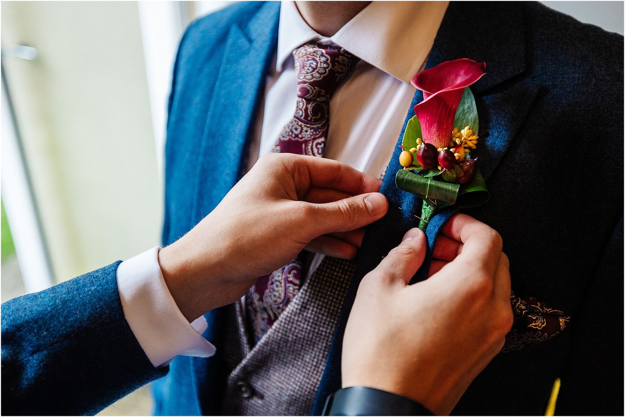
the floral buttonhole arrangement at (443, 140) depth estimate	343 mm.
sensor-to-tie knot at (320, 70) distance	411 mm.
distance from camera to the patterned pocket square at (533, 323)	343 mm.
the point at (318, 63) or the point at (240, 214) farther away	The point at (318, 63).
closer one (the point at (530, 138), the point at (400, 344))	The point at (400, 344).
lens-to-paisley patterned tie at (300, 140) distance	421 mm.
